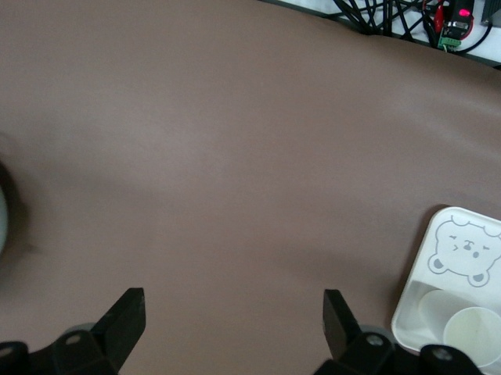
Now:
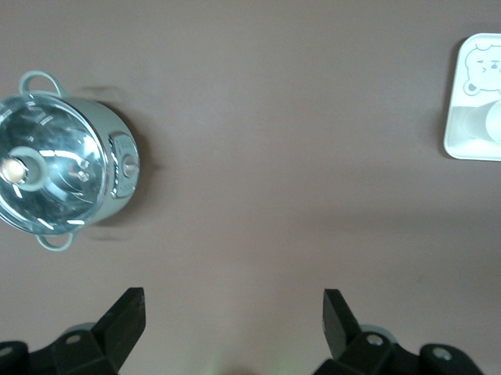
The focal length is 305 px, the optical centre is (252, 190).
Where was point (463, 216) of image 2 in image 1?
out of view
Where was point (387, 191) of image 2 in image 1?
[311, 359]
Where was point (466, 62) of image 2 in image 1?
[438, 233]
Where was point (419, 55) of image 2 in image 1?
[387, 208]
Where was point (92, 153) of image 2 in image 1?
out of view
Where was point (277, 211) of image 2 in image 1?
[169, 345]
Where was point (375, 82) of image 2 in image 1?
[327, 224]
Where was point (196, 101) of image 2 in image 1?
[103, 181]
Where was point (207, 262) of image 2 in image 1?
out of view
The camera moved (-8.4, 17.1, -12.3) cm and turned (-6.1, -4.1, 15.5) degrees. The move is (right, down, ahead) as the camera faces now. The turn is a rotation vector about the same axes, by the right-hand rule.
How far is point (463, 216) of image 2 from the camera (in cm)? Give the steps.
Same point in image 1: out of view, so can't triangulate
Depth ≈ 59.7 cm
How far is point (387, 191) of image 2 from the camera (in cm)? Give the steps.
Same point in image 1: (311, 359)
Lens distortion: small
Without the rotation = (311, 359) rotated by (6.1, 4.1, -15.5) degrees = (368, 298)
Shift in y = 298 - 191 = 107 px
Pixels from centre = 298 - 190 = 108 px
Depth = (focal length · move down - pixels from centre · move ahead) / shift = (305 · 17.1 - 108 · (-12.3)) / 107 = (5215.5 - (-1328.4)) / 107 = 6543.9 / 107 = 61.2 cm
